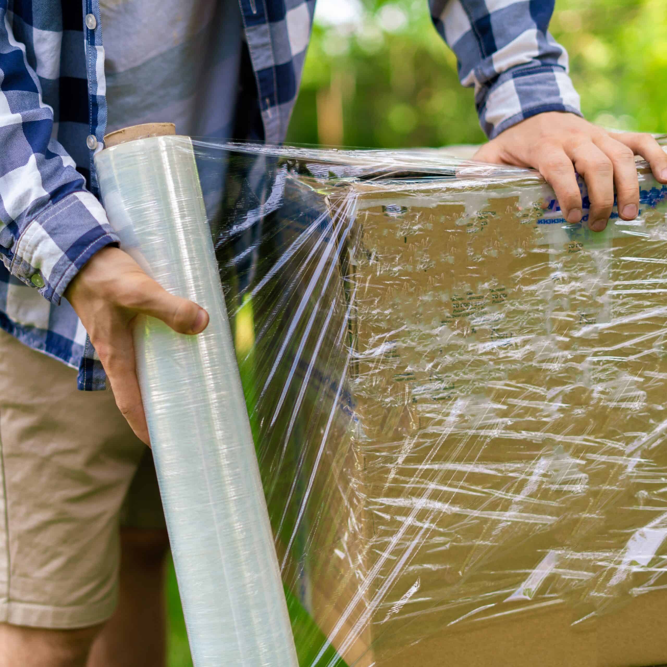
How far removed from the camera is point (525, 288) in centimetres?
58

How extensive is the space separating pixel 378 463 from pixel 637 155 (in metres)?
0.43

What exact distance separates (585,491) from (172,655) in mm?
1085

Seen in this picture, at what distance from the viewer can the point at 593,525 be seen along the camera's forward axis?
617 millimetres

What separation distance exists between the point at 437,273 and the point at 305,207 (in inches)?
6.1

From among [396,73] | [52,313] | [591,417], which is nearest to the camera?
[591,417]

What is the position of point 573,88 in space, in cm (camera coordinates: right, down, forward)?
(32, -33, 79)

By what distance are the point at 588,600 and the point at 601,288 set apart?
33 centimetres

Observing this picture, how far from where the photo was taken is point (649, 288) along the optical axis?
2.00 feet

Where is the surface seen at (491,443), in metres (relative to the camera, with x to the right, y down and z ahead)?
(0.16, 0.11, 0.59)

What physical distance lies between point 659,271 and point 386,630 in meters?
0.46

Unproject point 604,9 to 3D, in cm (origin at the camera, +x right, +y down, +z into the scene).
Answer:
(149, -178, 325)

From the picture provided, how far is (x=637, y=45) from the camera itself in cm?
322

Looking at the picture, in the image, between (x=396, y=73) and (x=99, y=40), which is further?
(x=396, y=73)

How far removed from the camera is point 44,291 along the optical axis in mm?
546

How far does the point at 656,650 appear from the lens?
655 mm

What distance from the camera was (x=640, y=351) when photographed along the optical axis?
61 cm

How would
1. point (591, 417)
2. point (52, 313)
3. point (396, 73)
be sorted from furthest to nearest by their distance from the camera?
point (396, 73)
point (52, 313)
point (591, 417)

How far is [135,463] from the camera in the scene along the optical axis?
0.82 meters

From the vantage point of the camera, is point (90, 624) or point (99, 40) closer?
point (99, 40)

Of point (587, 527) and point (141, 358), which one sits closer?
point (141, 358)

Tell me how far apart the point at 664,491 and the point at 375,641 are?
13.5 inches

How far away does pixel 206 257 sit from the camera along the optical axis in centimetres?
53
